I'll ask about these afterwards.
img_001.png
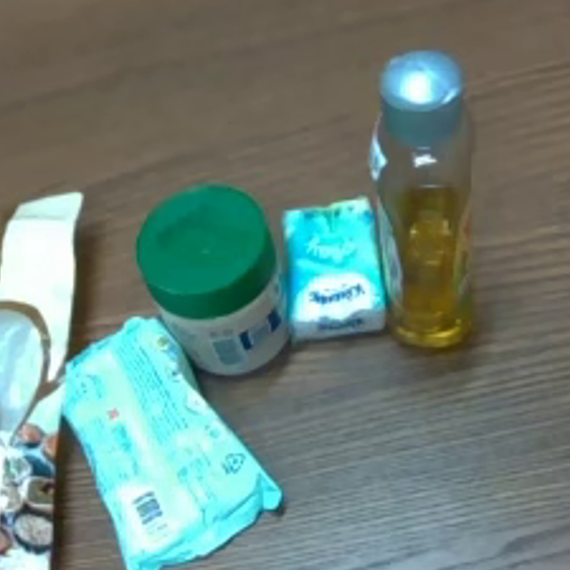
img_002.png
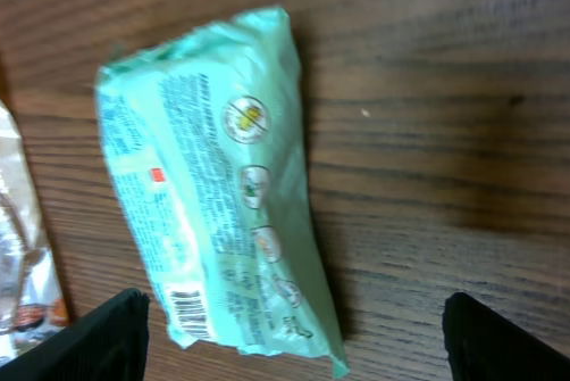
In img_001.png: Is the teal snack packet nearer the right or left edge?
Left.
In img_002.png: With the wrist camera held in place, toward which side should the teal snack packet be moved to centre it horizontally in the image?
Right.
